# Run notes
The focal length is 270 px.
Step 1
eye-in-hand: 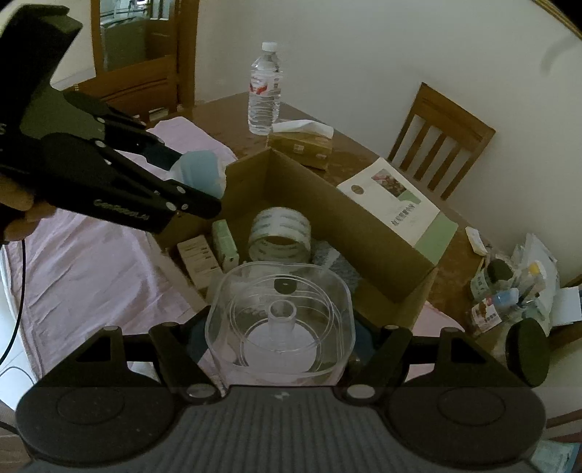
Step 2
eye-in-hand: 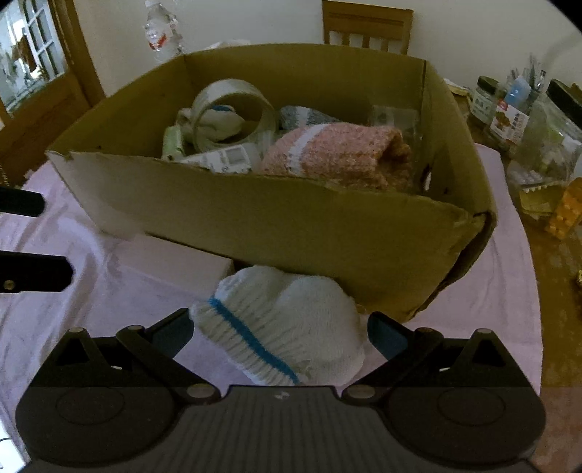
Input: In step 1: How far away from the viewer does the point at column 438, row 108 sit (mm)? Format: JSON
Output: {"result_mm": 903}
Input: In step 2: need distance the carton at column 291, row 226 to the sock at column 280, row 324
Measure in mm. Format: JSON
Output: {"result_mm": 46}
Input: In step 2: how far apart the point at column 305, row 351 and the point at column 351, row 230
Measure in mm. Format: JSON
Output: {"result_mm": 62}
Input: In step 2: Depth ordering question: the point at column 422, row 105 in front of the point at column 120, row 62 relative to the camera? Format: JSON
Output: {"result": true}
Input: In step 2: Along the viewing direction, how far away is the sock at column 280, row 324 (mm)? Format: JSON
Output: {"result_mm": 122}
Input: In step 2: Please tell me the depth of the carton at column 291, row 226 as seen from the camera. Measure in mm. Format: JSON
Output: {"result_mm": 108}
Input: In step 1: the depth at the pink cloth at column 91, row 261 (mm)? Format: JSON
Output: {"result_mm": 328}
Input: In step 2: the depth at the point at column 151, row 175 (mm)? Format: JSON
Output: {"result_mm": 112}
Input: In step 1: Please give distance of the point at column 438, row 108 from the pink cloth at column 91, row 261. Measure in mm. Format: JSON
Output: {"result_mm": 1279}
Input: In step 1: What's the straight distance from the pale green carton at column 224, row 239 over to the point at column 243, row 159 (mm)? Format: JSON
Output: {"result_mm": 109}
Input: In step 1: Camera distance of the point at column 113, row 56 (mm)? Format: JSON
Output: {"result_mm": 1736}
